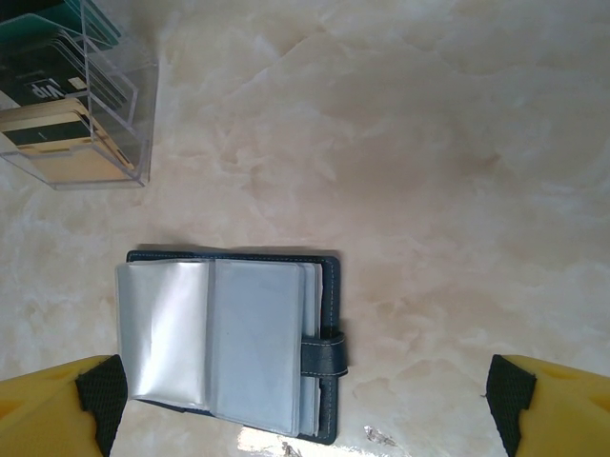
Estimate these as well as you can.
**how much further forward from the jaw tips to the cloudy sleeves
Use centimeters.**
around 12.4 centimeters

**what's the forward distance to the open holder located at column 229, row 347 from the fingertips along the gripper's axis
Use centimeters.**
around 10.5 centimeters

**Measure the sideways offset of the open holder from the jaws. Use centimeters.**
left: 4.6 centimeters

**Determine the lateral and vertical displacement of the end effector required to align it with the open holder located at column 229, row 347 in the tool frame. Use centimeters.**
left: 4.6 centimeters, down: 8.9 centimeters

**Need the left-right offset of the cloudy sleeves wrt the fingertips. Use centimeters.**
left: 9.3 centimeters

